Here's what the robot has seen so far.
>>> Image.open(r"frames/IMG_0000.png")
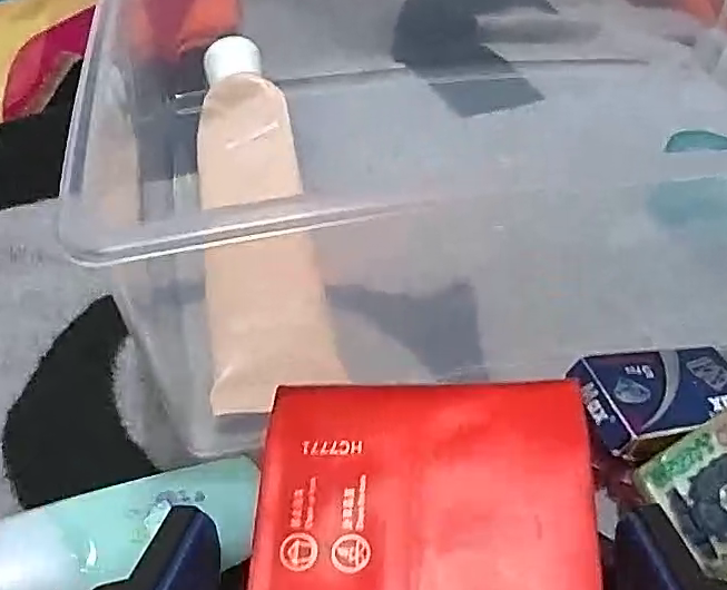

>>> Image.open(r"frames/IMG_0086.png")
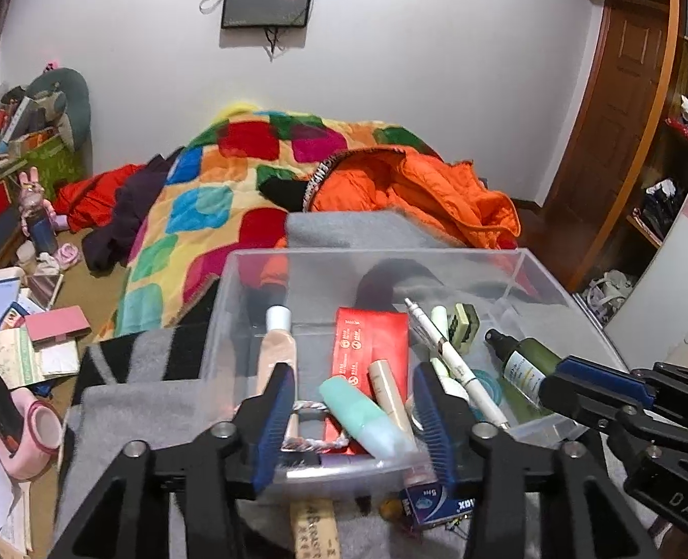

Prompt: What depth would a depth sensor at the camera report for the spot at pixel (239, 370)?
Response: Approx. 192 millimetres

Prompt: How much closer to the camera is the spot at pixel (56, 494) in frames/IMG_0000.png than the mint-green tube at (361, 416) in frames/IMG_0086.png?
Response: 31 millimetres

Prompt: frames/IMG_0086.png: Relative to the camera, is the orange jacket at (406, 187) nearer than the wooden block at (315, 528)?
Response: No

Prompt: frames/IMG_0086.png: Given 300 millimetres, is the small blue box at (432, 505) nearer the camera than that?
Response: Yes

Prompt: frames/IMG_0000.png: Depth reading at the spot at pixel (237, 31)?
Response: Approx. 233 millimetres

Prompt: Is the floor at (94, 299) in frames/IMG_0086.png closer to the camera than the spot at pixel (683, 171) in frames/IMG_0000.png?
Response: No

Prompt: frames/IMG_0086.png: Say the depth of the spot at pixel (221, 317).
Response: Approx. 167 millimetres

